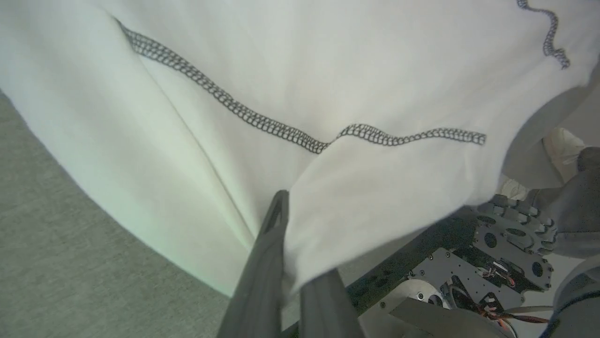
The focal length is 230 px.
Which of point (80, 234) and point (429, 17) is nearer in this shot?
point (80, 234)

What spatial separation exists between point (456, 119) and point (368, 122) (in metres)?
0.055

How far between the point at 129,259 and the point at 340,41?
0.166m

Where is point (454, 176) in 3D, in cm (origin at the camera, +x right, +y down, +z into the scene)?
(8.4, 0.8, 12.3)

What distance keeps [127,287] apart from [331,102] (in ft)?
0.463

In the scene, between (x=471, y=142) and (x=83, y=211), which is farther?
(x=471, y=142)

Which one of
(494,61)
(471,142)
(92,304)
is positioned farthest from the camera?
(494,61)

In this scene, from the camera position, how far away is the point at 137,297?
10.5 cm

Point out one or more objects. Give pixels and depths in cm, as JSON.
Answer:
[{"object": "garment", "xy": [300, 89], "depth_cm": 13.0}]

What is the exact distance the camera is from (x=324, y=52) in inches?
5.56

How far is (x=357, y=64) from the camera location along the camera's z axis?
14.7 centimetres

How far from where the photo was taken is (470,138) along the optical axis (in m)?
0.130

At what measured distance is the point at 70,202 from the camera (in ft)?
0.341

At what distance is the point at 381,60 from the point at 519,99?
9.2 centimetres

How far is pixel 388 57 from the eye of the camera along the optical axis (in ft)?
0.495

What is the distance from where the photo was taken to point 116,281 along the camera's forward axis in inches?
4.04

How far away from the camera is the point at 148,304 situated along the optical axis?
107 millimetres

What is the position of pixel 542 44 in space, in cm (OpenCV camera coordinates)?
(19.4, -9.4, 17.2)
